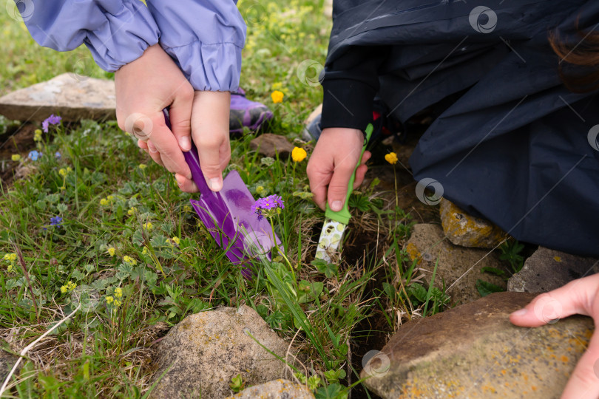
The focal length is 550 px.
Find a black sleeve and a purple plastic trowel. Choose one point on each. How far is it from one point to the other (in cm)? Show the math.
Black sleeve: at (351, 87), depth ~ 80.2 cm
Purple plastic trowel: at (231, 216), depth ~ 75.7 cm
Offset across the image ~ 25.1 cm
Depth offset = 80.2 - 75.7 = 4.5 cm
Distance = sqrt(offset across the image**2 + depth offset**2) = sqrt(25.1**2 + 4.5**2) = 25.5 cm
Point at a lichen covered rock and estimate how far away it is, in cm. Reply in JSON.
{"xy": [468, 227], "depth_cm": 75.3}
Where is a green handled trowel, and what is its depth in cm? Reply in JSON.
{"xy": [338, 216], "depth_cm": 77.5}
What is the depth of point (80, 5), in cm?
58.5
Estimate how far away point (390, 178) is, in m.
0.90
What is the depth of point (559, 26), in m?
0.64
